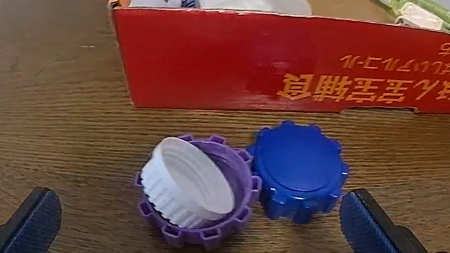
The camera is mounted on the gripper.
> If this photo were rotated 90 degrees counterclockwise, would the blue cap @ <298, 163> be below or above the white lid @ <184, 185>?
above
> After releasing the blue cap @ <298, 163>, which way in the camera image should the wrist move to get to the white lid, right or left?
left
